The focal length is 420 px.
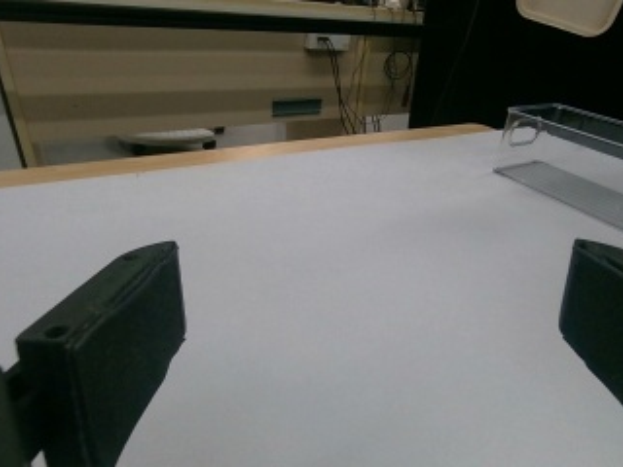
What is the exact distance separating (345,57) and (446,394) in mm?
1579

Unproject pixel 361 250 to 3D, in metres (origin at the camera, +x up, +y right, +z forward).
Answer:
(-0.012, 0.037, 0.316)

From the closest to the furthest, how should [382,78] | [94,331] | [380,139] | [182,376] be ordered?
[94,331] → [182,376] → [380,139] → [382,78]

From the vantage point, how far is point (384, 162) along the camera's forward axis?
1.600 ft

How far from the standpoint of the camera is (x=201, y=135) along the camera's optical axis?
2.071 metres

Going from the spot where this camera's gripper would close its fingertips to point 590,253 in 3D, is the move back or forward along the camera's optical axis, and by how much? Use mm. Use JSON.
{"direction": "back", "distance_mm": 31}

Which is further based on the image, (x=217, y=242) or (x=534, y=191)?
(x=534, y=191)

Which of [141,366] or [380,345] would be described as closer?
[141,366]

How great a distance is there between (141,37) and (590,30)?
124.1 cm

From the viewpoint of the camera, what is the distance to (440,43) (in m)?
1.432

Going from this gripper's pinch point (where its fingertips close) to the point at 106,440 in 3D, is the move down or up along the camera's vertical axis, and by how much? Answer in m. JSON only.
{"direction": "down", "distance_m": 0.023}

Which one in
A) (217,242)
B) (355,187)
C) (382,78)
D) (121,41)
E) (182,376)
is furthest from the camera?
(382,78)

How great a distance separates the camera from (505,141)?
475 mm

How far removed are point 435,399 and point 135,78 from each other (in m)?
1.369

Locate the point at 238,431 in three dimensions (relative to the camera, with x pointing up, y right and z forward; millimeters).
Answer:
(-85, -31, 182)

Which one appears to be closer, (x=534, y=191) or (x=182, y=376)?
(x=182, y=376)

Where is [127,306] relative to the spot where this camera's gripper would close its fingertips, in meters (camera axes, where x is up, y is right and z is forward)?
(-0.004, -0.043, -0.044)

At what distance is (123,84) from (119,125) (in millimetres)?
129

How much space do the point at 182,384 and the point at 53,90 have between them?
4.298 feet

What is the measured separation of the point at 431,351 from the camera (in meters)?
0.230

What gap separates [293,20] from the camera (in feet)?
3.713

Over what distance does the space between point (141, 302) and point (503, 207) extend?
1.297 feet

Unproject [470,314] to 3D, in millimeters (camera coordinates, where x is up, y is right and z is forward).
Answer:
(-50, 99, 260)

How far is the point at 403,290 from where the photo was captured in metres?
0.276

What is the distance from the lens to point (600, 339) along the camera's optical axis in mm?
80

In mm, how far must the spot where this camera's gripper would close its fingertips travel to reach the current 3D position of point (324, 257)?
191

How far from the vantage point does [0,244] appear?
289 mm
